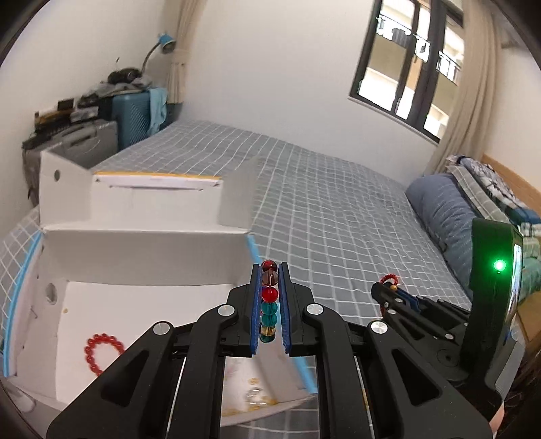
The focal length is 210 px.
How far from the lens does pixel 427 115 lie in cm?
98.6

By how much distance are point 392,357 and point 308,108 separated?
1.234 m

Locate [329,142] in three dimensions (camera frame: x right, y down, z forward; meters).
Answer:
(0.358, -0.472, 1.139)

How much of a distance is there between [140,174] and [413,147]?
1.445m

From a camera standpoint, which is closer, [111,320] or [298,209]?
[111,320]

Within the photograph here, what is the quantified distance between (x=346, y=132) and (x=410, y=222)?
0.627 m

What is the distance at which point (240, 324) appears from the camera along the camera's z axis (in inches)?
2.84

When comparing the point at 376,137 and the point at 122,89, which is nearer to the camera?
the point at 122,89

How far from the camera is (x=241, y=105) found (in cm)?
108.1

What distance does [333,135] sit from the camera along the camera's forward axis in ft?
3.652

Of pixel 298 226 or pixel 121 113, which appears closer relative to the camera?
pixel 298 226

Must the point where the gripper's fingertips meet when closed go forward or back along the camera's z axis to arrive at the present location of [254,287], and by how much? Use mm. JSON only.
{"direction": "back", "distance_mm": 35}

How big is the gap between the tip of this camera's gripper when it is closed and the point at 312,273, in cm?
33.5

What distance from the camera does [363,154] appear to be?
44.99 inches

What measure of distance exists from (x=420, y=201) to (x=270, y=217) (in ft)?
2.878

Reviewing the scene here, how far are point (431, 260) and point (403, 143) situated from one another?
804mm

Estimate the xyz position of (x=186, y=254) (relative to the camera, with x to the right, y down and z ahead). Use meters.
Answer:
(-0.121, 0.047, 0.284)

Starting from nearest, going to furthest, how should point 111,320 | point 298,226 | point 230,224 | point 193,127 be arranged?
1. point 111,320
2. point 230,224
3. point 298,226
4. point 193,127

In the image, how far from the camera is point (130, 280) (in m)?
0.278

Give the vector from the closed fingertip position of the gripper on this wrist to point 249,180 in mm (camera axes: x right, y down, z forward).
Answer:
(-30, -100, 193)

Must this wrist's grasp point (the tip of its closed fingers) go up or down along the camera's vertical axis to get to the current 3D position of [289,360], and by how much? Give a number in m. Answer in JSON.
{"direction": "down", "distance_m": 0.106}

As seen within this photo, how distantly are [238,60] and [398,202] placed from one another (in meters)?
1.218

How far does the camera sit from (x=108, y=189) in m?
0.384

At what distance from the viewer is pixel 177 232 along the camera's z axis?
0.258 meters

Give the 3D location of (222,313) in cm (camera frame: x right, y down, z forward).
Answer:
(-1.8, 3.6, 7.4)

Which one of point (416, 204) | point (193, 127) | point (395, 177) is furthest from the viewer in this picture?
point (395, 177)

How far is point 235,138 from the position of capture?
1042 mm
